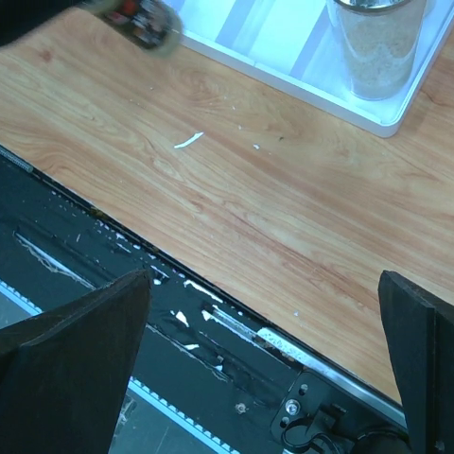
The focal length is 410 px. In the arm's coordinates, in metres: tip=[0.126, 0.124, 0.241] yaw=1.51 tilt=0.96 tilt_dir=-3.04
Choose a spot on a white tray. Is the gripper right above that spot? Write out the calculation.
White tray: pixel (267, 37)
Spot straight below the gripper: (329, 265)
Gap right in the image ≈ -0.058 m
Gap up in the image ≈ 0.220 m
Image right, in the arm's axes = (cos(yaw), sin(yaw)) = (cos(1.51), sin(1.51)) = (0.061, 0.998)
Image up, in the arm's axes = (-sin(yaw), cos(yaw)) = (-0.998, 0.061)
Move = gap right · image right + gap up · image up = -0.058 · (0.061, 0.998) + 0.220 · (-0.998, 0.061) = (-0.223, -0.044) m
New position = tip + move = (0.126, 0.124) + (-0.223, -0.044) = (-0.097, 0.080) m
Distance to move = √((-0.223)² + (-0.044)²) = 0.227 m
Lined up (within 0.02 m)? 0.227 ≥ 0.02, so no
